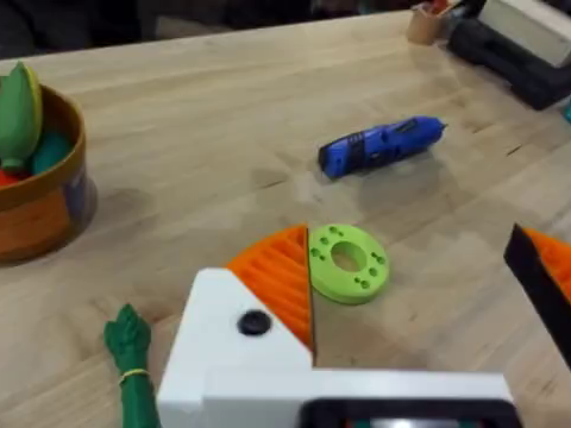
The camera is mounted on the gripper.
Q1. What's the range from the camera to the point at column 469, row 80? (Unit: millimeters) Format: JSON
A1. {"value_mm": 795}

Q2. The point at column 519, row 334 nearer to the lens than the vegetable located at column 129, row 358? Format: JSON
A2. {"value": false}

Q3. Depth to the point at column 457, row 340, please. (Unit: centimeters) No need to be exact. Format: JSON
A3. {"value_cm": 41}

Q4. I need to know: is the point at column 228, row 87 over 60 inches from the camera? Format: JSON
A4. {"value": false}

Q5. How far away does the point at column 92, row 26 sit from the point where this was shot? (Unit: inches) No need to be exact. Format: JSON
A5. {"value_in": 52}

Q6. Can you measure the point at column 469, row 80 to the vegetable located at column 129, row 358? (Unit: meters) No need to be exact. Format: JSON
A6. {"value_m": 0.75}

